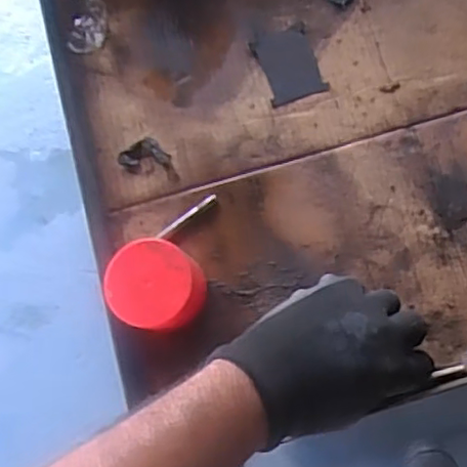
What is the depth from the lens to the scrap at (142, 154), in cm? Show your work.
Opposite edges: (117, 160), (176, 171)
Real size parallel to the image plane ≈ 4.9 cm
Size in the image = √((176 - 117)² + (171 - 160)²) = 60 px
Focal length ≈ 640 px
Depth = focal length × real size / size in the image = 640 × 4.9 / 60 = 52.3 cm
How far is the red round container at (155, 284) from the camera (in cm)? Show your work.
Opposite edges: (102, 285), (206, 285)
Real size parallel to the image plane ≈ 7.7 cm
Size in the image = 206 - 102 = 104 px
Depth = focal length × real size / size in the image = 640 × 7.7 / 104 = 47.4 cm
